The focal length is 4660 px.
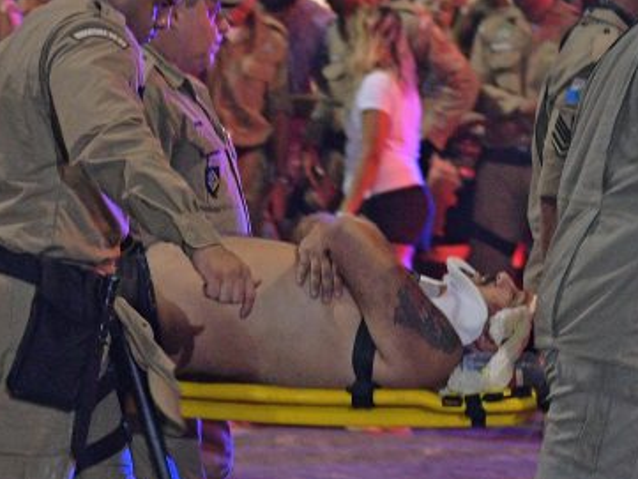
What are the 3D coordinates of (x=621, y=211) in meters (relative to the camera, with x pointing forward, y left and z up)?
(10.77, -0.70, 0.06)

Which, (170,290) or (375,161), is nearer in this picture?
(170,290)

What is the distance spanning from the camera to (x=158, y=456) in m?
11.4

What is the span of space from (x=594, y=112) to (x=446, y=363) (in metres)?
1.75

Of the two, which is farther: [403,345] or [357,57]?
[357,57]

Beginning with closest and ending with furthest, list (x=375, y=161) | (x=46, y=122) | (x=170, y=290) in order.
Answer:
1. (x=46, y=122)
2. (x=170, y=290)
3. (x=375, y=161)

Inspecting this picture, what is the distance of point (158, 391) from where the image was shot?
1144 cm

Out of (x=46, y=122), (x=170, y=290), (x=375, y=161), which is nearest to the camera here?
(x=46, y=122)

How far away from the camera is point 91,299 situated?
11.1 meters

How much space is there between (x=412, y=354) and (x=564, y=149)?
3.12 feet

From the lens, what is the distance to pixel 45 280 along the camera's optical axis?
36.2ft

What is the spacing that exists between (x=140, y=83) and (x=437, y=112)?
1388 cm

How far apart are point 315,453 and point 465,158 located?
11.9 feet

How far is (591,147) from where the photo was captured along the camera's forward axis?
10.9m

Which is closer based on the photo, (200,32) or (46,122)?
(46,122)

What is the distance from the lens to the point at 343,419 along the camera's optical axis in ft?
39.5

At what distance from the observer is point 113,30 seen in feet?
35.8

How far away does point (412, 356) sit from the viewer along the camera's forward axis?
12528mm

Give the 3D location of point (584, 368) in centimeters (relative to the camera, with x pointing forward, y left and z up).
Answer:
(1076, -61, -30)

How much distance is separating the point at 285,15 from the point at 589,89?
14.4 metres

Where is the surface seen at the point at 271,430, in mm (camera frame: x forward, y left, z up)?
(23633, 242, -968)

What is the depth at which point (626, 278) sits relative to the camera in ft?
35.1

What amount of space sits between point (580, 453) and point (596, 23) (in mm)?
4124
